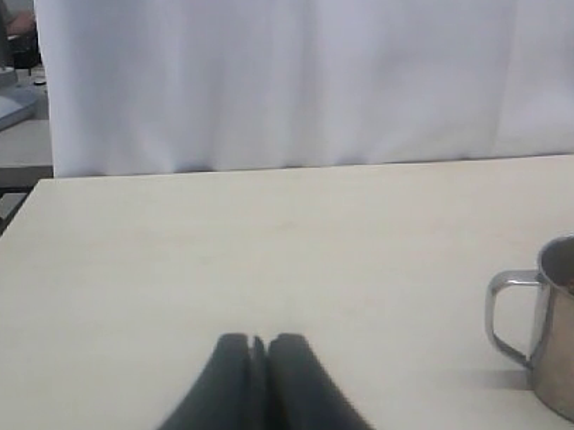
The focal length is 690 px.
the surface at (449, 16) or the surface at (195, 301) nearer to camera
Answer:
the surface at (195, 301)
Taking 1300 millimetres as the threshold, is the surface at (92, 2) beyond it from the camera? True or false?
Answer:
false
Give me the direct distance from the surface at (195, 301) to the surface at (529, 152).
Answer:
around 385 millimetres
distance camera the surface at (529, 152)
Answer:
around 697 millimetres
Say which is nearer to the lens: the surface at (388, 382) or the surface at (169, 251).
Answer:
the surface at (388, 382)
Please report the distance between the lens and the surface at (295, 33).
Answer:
around 633 millimetres
